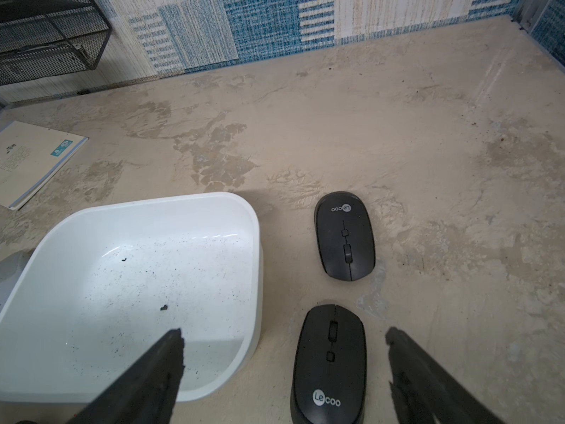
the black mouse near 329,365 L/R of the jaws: Right
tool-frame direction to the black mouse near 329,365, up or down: Down
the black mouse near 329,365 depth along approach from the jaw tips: 6 cm
